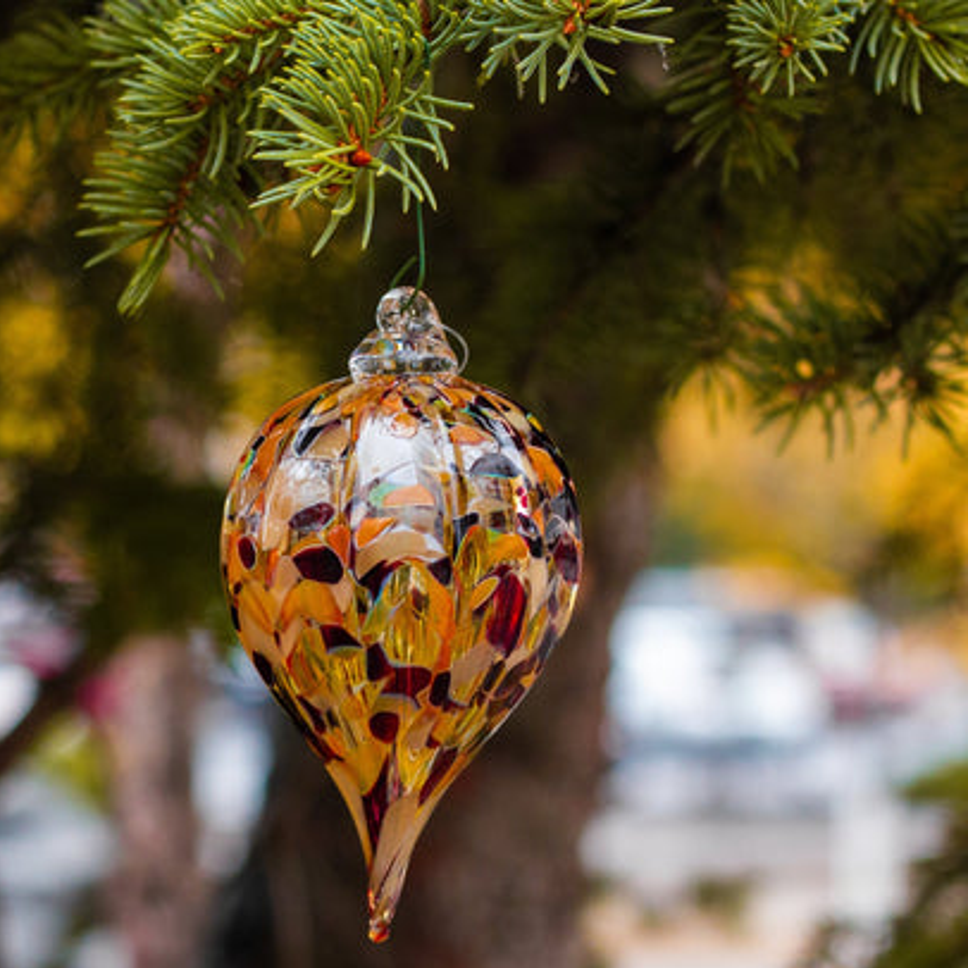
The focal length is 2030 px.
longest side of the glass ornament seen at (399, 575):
13.0 cm
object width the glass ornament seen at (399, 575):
7.1 cm
